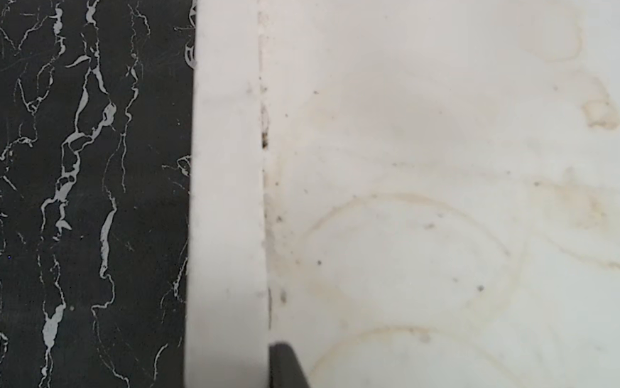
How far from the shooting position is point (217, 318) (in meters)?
0.09

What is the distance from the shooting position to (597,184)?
0.13 m

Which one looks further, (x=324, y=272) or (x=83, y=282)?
(x=83, y=282)

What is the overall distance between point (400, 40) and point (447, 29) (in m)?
0.01

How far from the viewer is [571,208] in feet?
0.43

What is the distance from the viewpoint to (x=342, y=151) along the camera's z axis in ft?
0.41

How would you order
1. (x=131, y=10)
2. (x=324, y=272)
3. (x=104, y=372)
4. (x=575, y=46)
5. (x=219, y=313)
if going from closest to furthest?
1. (x=219, y=313)
2. (x=324, y=272)
3. (x=575, y=46)
4. (x=104, y=372)
5. (x=131, y=10)

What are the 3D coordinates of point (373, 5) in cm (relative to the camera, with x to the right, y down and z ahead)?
(1.8, -5.3, 14.0)

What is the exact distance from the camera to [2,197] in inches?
14.41

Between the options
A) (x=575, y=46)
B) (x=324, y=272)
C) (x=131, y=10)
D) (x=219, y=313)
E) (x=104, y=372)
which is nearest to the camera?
(x=219, y=313)

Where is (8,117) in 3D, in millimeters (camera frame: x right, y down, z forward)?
(-268, -61, 385)

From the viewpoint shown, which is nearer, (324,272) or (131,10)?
(324,272)

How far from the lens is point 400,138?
129 mm

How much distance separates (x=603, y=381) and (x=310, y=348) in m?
0.06

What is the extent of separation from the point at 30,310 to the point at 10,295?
0.02 metres

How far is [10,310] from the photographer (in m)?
0.34

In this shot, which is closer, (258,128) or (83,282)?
(258,128)

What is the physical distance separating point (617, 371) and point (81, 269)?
338 mm

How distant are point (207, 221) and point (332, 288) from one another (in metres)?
0.04

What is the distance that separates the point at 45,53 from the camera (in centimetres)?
40.4

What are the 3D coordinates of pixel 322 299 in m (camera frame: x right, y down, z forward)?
(0.002, 0.022, 0.117)

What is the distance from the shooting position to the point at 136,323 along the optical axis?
0.35 m

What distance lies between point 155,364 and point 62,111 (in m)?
0.21
